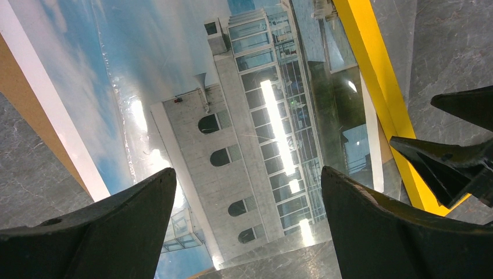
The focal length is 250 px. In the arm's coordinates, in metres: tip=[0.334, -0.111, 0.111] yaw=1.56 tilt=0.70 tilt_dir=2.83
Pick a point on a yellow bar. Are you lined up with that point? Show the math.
Yellow bar: pixel (375, 55)
Spot straight below the gripper: (223, 138)
Offset right in the picture ≈ 0.146 m
Offset up in the picture ≈ 0.077 m
Picture right, in the arm's axes = (cos(yaw), sin(yaw)) = (cos(1.56), sin(1.56)) = (0.011, 1.000)
Picture up, in the arm's axes = (-sin(yaw), cos(yaw)) = (-1.000, 0.011)
Move = offset right · picture right + offset up · picture up = 0.146 · (0.011, 1.000) + 0.077 · (-1.000, 0.011) = (-0.075, 0.147) m
New position = tip + move = (0.334, -0.111) + (-0.075, 0.147) = (0.259, 0.036) m
Length of the move = √((-0.075)² + 0.147²) = 0.165 m
Lined up (within 0.02 m)? 0.165 ≥ 0.02, so no
